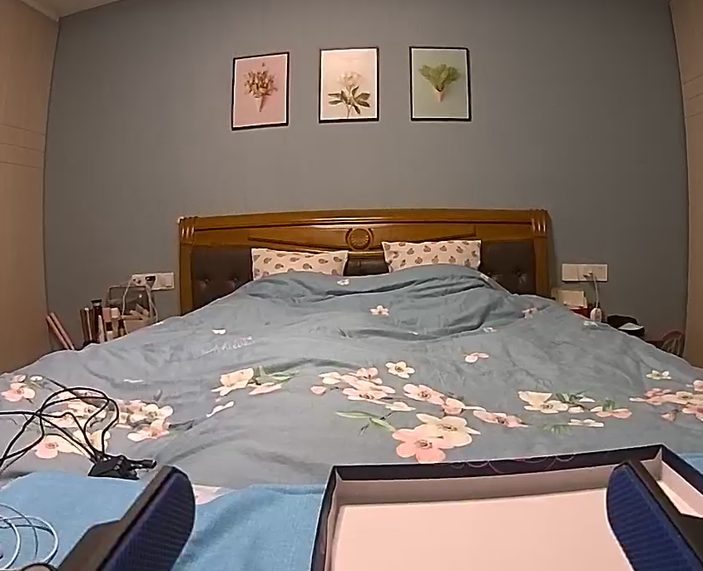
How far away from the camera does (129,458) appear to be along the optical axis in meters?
0.70

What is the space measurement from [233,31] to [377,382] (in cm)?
229.1

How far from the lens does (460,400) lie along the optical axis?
36.46 inches

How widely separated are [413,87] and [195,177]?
119.1 cm

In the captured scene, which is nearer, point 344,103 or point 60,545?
point 60,545

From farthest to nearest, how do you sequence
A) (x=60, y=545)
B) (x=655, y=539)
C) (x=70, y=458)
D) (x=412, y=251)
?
(x=412, y=251) → (x=70, y=458) → (x=60, y=545) → (x=655, y=539)

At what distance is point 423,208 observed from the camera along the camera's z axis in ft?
8.07

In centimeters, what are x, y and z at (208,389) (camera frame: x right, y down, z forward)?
(-28.8, 20.2, 98.1)

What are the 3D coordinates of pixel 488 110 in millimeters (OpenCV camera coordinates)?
(669, -885, 2404)

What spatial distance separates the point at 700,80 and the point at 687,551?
2945 millimetres

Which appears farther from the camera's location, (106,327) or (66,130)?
(66,130)

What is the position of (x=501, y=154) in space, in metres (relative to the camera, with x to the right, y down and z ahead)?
(0.730, -0.662, 2.416)

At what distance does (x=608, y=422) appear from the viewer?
2.470ft

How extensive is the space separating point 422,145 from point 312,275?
33.49 inches

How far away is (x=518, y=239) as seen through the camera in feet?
7.69

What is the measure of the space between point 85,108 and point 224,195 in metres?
1.08

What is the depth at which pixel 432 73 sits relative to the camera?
7.905ft

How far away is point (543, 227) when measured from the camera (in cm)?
236.8

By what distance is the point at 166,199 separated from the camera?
2.56 metres

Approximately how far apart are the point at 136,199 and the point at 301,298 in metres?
1.21

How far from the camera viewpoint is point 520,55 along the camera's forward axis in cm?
236.8

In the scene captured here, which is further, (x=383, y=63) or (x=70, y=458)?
(x=383, y=63)

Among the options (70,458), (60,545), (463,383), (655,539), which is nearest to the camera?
(655,539)
